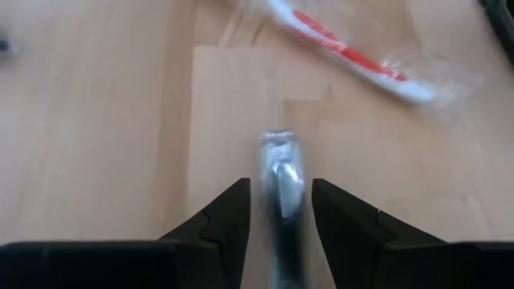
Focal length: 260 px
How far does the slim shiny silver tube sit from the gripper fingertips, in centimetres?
0.2 cm
